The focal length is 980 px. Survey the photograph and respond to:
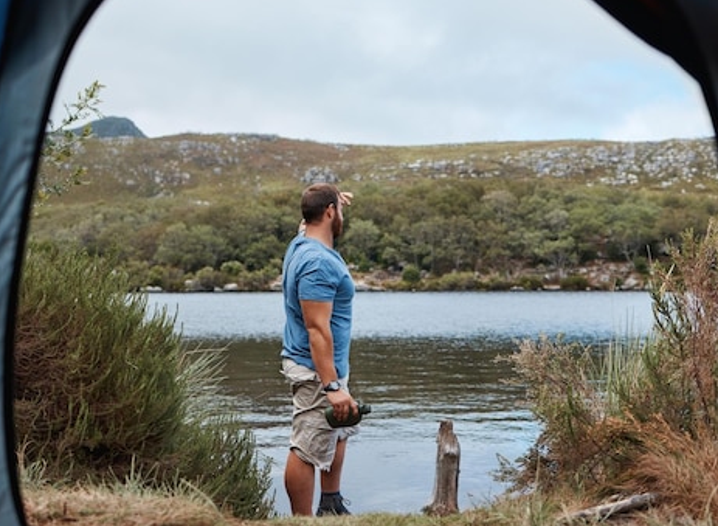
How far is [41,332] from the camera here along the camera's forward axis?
5.25m

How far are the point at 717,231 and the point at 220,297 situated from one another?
35178 mm

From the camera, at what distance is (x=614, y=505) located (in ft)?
14.4

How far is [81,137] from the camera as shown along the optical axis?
5.93 meters

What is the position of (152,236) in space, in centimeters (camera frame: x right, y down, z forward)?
(-798, -102, 3773)

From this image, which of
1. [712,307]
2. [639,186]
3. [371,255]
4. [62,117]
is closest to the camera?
[712,307]

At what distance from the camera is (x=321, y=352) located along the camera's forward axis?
168 inches

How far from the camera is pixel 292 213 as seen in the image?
44215mm

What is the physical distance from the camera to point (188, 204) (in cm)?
4547

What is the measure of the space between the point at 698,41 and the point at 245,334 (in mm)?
31000

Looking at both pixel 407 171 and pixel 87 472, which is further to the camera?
pixel 407 171

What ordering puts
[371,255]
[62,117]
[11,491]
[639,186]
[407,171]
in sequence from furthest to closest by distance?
[407,171]
[639,186]
[371,255]
[62,117]
[11,491]

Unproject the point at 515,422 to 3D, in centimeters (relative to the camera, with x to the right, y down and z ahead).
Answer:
(257, 262, 1615)

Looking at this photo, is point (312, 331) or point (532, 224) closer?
point (312, 331)

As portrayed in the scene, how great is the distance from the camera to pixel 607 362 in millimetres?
6214

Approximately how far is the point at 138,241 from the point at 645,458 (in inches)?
1311

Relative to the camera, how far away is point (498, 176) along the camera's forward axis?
70.0m

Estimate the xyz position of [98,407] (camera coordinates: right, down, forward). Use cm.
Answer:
(-139, 77, 522)

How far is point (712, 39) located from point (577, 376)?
14.1ft

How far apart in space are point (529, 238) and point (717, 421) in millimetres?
43276

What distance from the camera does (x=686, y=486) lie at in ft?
14.6

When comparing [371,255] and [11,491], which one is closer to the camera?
[11,491]

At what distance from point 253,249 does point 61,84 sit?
36.0 m
